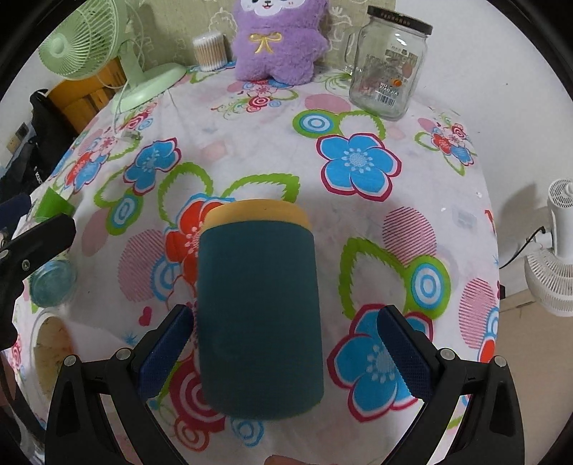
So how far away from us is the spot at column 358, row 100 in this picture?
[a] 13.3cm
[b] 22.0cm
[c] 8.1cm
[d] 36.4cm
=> b
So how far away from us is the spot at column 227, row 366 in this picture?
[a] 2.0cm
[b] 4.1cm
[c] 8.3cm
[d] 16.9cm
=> c
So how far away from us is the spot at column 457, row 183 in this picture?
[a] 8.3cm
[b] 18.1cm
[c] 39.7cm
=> b
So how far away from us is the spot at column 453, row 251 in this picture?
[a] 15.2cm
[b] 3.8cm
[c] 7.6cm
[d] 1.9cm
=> a
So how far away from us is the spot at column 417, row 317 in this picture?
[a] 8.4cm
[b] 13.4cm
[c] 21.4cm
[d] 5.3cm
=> b
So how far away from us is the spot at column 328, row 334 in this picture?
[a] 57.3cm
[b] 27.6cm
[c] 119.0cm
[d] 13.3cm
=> d
